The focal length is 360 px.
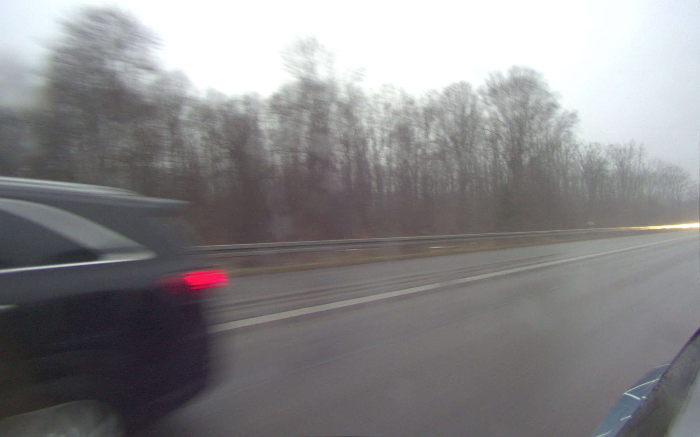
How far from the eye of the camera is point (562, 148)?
5377 cm

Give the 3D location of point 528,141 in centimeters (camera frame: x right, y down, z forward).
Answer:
(2590, -997, 5125)

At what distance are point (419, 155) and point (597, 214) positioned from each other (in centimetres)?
3351

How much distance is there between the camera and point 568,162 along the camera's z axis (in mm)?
49102

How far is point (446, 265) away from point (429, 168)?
1783 inches

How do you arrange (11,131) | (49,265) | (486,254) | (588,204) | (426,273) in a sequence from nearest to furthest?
1. (49,265)
2. (426,273)
3. (486,254)
4. (11,131)
5. (588,204)

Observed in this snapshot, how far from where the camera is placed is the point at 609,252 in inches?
636

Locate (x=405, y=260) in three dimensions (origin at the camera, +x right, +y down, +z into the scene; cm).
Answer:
(211, 157, 1277)

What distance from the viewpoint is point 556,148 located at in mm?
53766

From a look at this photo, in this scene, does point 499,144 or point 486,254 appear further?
point 499,144

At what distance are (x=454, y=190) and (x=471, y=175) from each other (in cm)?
377

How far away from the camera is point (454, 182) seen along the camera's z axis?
5722 centimetres

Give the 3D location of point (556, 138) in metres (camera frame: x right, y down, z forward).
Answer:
(31.51, -10.95, 54.03)

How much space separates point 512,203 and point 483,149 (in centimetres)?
1371

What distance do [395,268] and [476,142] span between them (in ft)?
180

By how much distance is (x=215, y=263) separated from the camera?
13856 millimetres

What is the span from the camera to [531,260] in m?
12.5

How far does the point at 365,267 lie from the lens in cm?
1085

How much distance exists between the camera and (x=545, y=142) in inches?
1962

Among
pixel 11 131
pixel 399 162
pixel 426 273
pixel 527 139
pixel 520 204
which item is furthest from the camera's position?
pixel 527 139

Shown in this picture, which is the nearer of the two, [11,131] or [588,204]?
[11,131]

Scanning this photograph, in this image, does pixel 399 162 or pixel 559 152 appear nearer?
pixel 399 162

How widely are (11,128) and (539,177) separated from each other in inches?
2233
